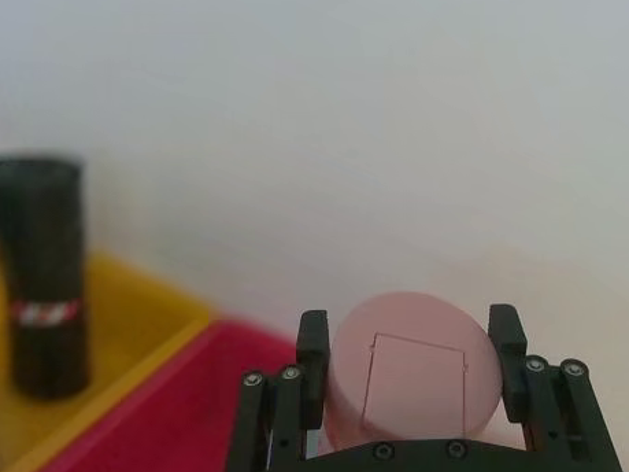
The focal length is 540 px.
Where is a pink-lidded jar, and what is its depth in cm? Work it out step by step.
Location: (406, 365)
Endpoints: (332, 365), (499, 365)
Apparent size = 499 - 332 = 167 px
Physical size ≈ 4.4 cm
Distance from the camera = focal length * physical size / apparent size = 540 * 4.4 / 167 = 14.2 cm
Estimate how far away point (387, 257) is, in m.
0.31
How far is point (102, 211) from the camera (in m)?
0.40
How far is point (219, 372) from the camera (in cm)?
36.3
